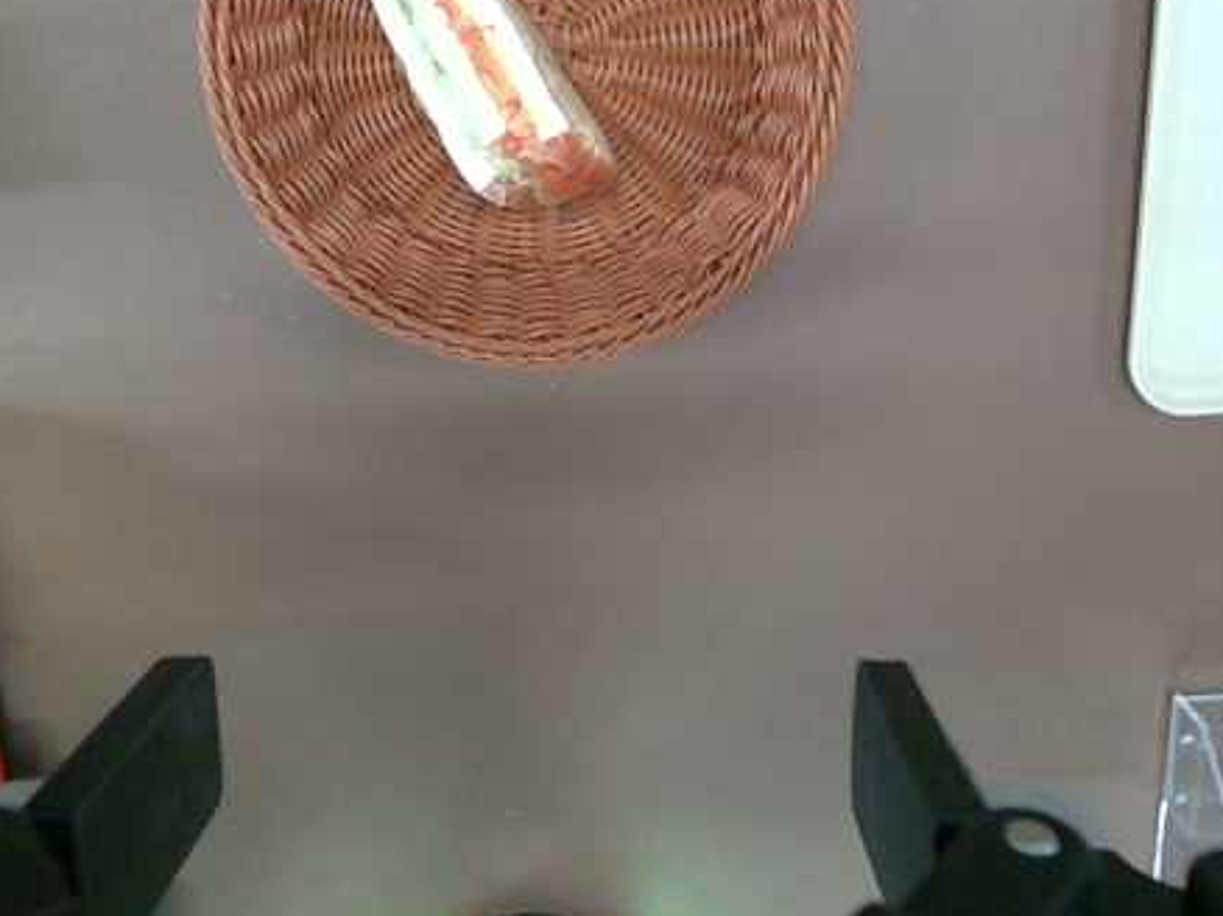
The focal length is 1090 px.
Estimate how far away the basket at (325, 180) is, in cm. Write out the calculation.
Real size ≈ 29.0 cm
Opposite edges: (199, 27), (853, 27)
Apparent size = 853 - 199 = 654 px
Depth = focal length · real size / apparent size = 1090 · 29.0 / 654 = 48.3 cm
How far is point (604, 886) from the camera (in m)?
0.674
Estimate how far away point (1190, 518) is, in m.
0.606
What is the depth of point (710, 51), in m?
0.523
